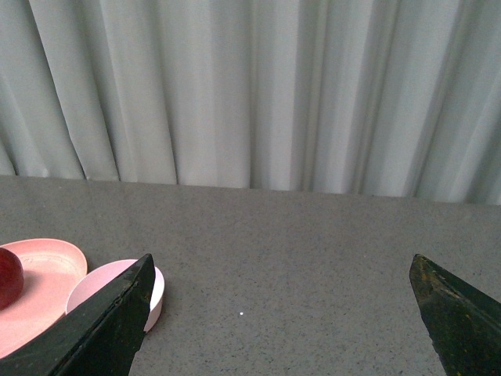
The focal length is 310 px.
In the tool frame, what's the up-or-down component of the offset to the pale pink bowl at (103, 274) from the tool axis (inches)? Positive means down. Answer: +10.0
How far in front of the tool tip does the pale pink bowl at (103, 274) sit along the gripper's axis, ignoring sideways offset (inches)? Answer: 9.7
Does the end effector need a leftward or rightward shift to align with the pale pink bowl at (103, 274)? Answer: left
